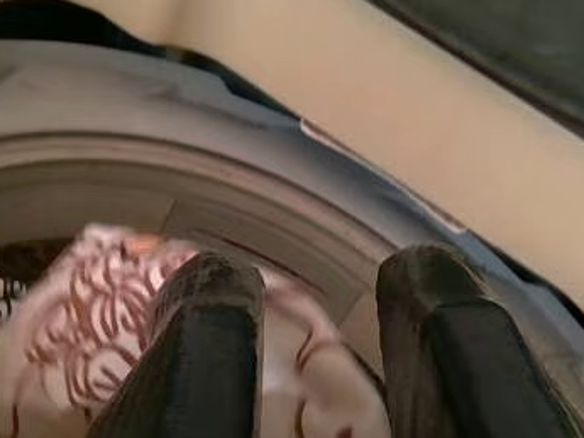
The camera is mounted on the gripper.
| depth to the spot at <444, 92> | 325 mm |
| spatial distance the spot at <429, 68> to the spot at <329, 21> | 53 mm |
| the spot at <329, 21> distance from viewpoint | 330 mm |
| the spot at <246, 0> depth value | 341 mm |
| range the spot at <246, 0> to the spot at <434, 88> | 103 mm |
| the spot at <513, 219> observed depth | 341 mm |
| the spot at <513, 219> / the spot at <549, 80> distance | 73 mm |
